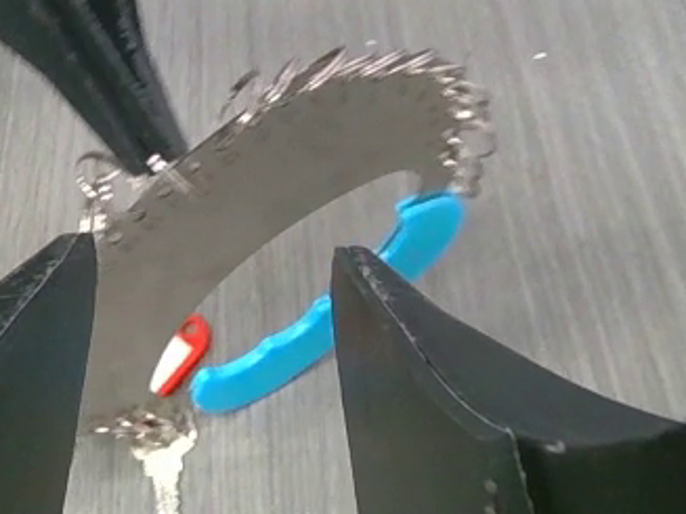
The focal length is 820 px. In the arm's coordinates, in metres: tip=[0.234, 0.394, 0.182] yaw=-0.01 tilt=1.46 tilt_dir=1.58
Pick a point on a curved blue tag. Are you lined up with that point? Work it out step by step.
Curved blue tag: pixel (236, 384)
Spot straight below the gripper: (321, 475)
Error right in the image ≈ -0.026 m
Error up in the image ≈ 0.028 m
Image right, in the arm's axes = (cos(yaw), sin(yaw)) = (cos(-0.01), sin(-0.01)) = (1.000, -0.010)
Image up, in the arm's axes = (-sin(yaw), cos(yaw)) = (0.010, 1.000)
Move = error right × image right + error up × image up = -0.026 × (1.000, -0.010) + 0.028 × (0.010, 1.000) = (-0.026, 0.028) m
Target = tip + move = (0.234, 0.394) + (-0.026, 0.028) = (0.208, 0.422) m
Length of the move = √((-0.026)² + 0.028²) = 0.038 m
Lined up (within 0.02 m)? 0.038 ≥ 0.02, so no
